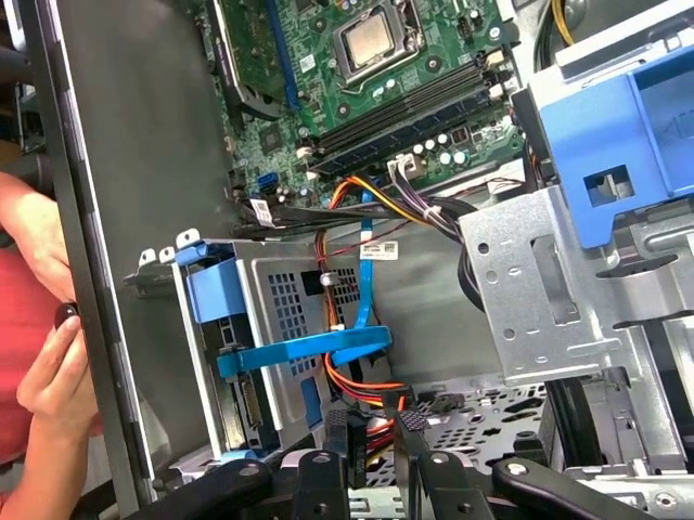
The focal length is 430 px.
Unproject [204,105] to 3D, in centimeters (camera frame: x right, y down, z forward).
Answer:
(-12.6, -14.4, 38.1)

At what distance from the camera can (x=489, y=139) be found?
11.21 inches

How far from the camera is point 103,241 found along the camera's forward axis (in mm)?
243

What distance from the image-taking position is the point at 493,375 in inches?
12.06

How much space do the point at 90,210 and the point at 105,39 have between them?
134 millimetres

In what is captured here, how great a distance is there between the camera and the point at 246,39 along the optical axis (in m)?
0.32

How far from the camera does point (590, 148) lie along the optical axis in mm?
125

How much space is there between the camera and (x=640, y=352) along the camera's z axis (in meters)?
0.13

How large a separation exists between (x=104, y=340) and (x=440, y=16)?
301 millimetres

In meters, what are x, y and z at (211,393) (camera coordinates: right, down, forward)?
(-0.070, 0.068, 0.227)

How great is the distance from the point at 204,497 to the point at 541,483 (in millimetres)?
76

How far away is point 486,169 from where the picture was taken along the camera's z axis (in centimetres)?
29.3

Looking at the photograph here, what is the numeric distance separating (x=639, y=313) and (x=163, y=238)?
26.8cm

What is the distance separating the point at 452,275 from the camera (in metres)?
0.32

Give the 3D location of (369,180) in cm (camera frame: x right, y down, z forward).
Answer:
(1.6, -5.6, 28.0)

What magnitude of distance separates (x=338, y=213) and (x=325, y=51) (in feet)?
0.52

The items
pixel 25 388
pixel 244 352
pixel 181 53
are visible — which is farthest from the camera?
pixel 25 388

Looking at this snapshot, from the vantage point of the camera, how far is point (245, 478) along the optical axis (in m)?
0.10

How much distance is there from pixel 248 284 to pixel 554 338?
144mm

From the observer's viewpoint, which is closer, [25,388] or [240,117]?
[240,117]

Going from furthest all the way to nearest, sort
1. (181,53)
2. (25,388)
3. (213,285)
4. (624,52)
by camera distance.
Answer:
(25,388) → (181,53) → (213,285) → (624,52)

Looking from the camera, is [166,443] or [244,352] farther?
[166,443]

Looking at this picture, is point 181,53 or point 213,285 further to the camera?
point 181,53
